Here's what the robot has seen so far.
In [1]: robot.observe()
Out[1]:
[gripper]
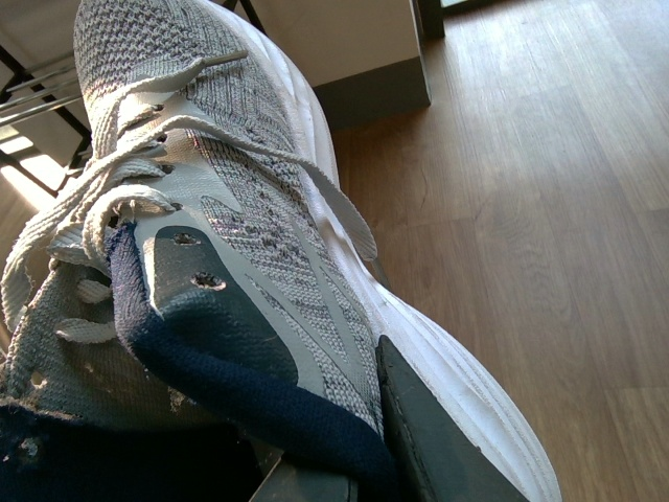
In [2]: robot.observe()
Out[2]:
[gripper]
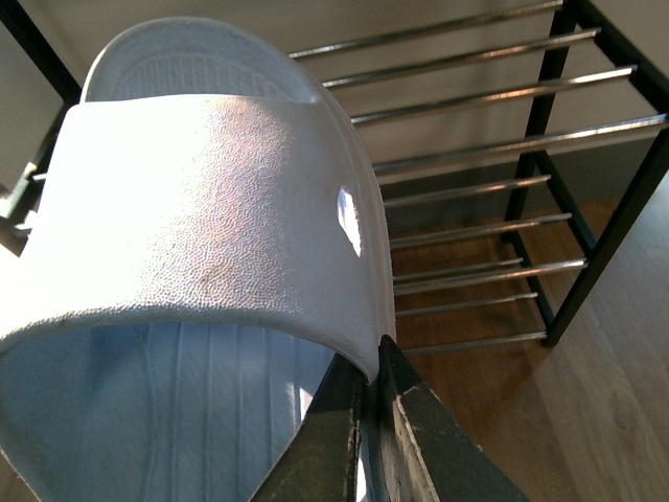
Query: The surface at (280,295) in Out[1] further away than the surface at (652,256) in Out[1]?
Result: No.
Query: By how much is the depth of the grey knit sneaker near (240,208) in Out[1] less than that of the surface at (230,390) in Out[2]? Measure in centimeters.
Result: 4.9cm.
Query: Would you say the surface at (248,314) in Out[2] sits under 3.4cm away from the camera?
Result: No.
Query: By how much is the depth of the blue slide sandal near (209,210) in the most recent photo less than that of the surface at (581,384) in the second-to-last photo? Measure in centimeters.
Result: 42.9cm.
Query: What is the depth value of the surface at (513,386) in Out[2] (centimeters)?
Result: Approx. 57.9cm.
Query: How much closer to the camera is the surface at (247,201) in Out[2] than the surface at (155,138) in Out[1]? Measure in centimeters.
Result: 2.7cm.
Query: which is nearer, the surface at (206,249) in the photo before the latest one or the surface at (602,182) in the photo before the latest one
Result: The surface at (206,249) in the photo before the latest one.
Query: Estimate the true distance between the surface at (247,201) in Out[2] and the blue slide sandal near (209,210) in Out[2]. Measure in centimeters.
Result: Approx. 0.8cm.
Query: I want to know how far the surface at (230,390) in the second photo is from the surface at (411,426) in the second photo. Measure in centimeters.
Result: Approx. 8.9cm.
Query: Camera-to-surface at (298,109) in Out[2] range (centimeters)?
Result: Approx. 10.8cm.
